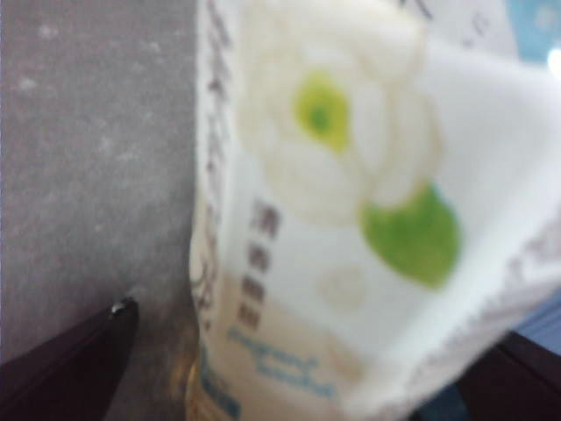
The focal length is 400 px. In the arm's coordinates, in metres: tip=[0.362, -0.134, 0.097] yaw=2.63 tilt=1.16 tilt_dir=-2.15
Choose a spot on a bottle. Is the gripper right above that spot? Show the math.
Bottle: pixel (351, 219)
Where the gripper would land: (289, 306)
Error right in the picture ~ 0.013 m
Error up in the picture ~ 0.012 m
Picture right, in the arm's axes = (cos(yaw), sin(yaw)) = (cos(2.63), sin(2.63)) = (-0.872, 0.490)
Picture up, in the arm's axes = (-sin(yaw), cos(yaw)) = (-0.490, -0.872)
Move = error right * picture right + error up * picture up = 0.013 * (-0.872, 0.490) + 0.012 * (-0.490, -0.872) = (-0.017, -0.004) m
New position = tip + move = (0.362, -0.134) + (-0.017, -0.004) = (0.345, -0.138) m
Length of the move = sqrt((-0.017)**2 + (-0.004)**2) = 0.017 m
Lined up (within 0.02 m)? 0.017 < 0.02, so yes
